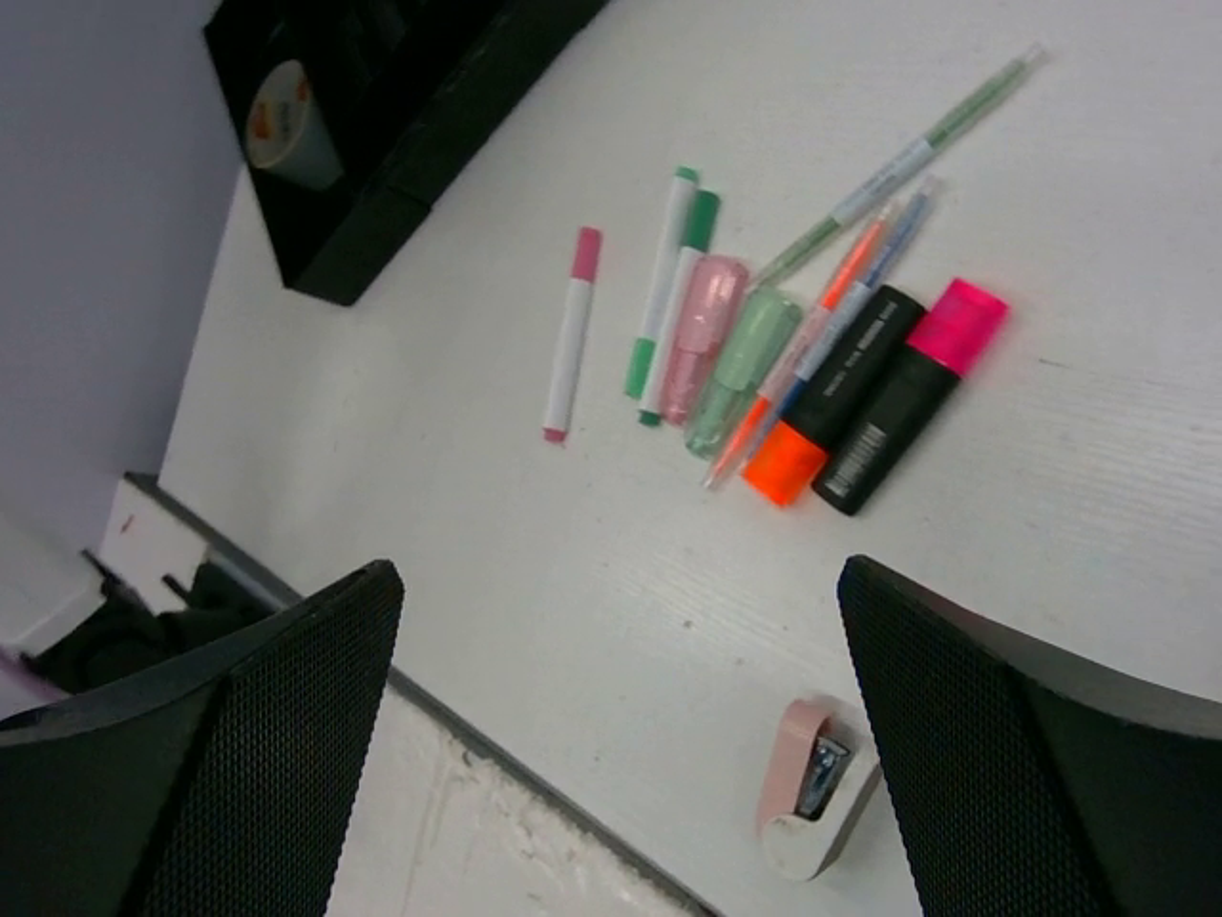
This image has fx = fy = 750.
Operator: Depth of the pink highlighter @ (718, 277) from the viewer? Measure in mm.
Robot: The pink highlighter @ (718, 277) has a depth from the camera of 374mm.
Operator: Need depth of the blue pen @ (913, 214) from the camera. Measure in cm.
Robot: The blue pen @ (913, 214) lies at roughly 33.1cm from the camera.
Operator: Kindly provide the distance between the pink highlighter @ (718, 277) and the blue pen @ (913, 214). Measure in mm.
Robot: The segment joining the pink highlighter @ (718, 277) and the blue pen @ (913, 214) has a length of 94mm.
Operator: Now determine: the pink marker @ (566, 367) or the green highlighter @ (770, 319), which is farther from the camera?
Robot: Between the green highlighter @ (770, 319) and the pink marker @ (566, 367), the one that lies farther from the camera is the pink marker.
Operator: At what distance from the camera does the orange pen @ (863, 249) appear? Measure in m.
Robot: From where the picture was taken, the orange pen @ (863, 249) is about 0.339m away.
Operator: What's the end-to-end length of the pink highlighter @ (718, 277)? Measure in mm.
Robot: The estimated length of the pink highlighter @ (718, 277) is 88mm.
